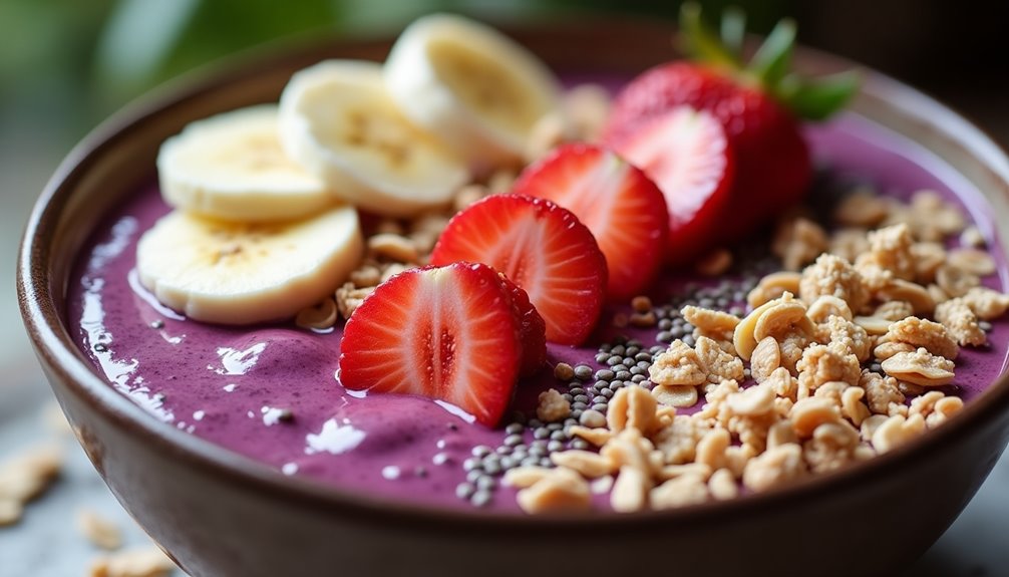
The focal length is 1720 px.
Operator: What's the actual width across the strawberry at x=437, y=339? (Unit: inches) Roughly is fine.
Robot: around 1in
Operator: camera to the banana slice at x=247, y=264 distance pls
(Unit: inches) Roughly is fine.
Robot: around 10in
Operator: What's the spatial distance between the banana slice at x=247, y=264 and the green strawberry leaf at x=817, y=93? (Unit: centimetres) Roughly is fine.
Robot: around 10cm
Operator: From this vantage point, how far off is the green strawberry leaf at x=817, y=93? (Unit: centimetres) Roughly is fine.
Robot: around 29cm
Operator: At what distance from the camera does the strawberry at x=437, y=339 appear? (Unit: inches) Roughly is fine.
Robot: around 9in
